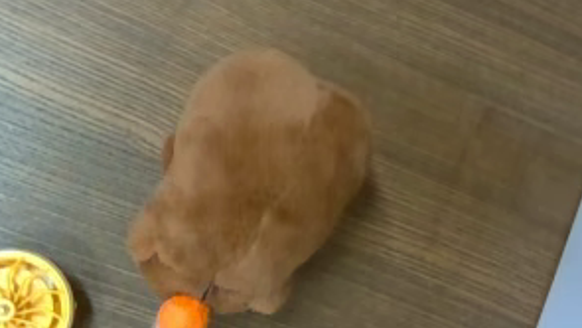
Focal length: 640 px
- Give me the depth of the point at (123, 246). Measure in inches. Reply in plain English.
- Along the camera's viewing axis, the point at (123, 246) is 11.8 in out.
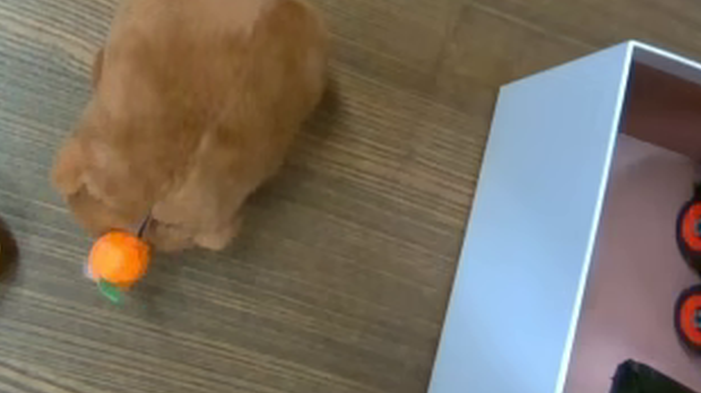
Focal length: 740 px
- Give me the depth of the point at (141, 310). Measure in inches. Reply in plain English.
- Along the camera's viewing axis, the point at (141, 310) is 11.8 in out.
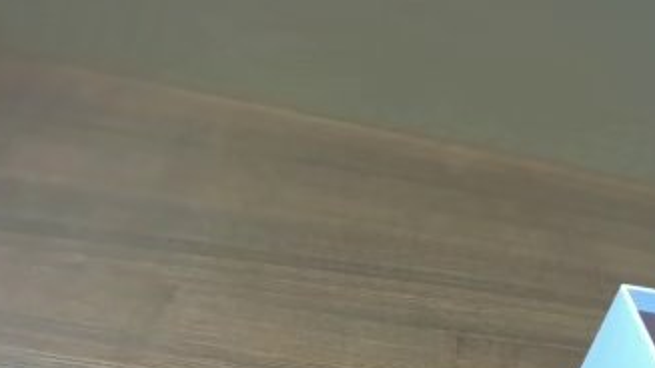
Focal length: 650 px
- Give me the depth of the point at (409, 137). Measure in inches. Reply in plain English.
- Along the camera's viewing axis, the point at (409, 137) is 24.3 in out.
